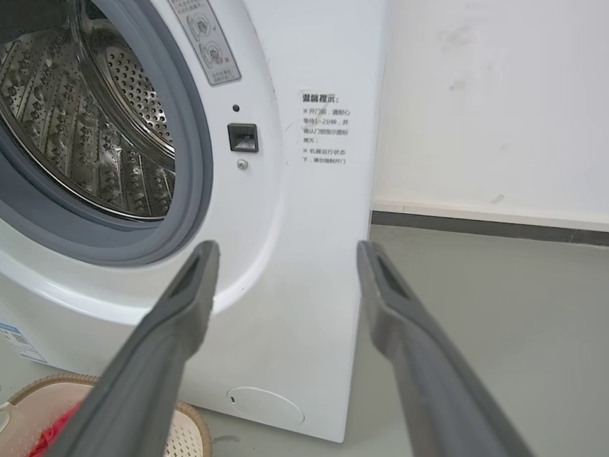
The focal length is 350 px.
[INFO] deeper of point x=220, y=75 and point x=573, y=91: point x=573, y=91
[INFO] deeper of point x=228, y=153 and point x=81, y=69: point x=81, y=69
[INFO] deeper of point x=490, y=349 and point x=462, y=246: point x=462, y=246
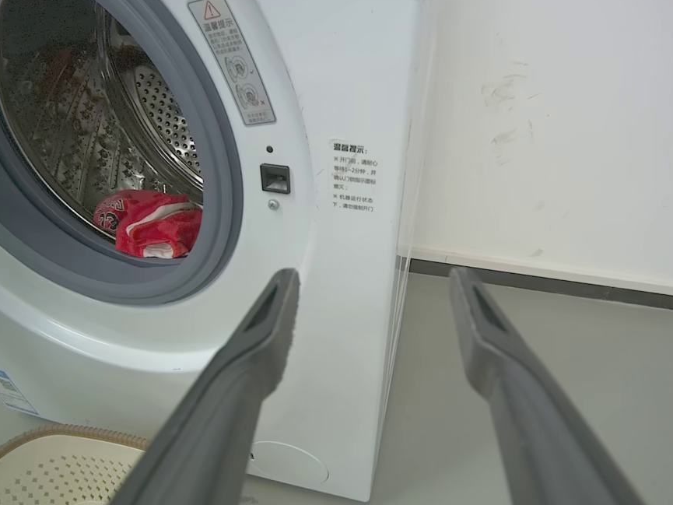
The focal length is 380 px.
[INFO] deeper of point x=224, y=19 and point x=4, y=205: point x=4, y=205
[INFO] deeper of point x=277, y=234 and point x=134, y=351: point x=134, y=351
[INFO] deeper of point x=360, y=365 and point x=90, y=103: point x=90, y=103
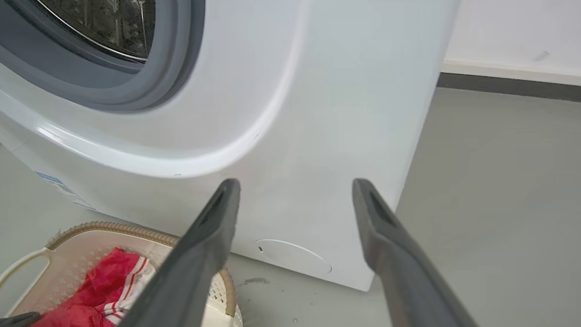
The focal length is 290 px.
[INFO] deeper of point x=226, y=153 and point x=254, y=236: point x=254, y=236
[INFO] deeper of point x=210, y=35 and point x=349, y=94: point x=210, y=35
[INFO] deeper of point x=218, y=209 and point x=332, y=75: point x=332, y=75
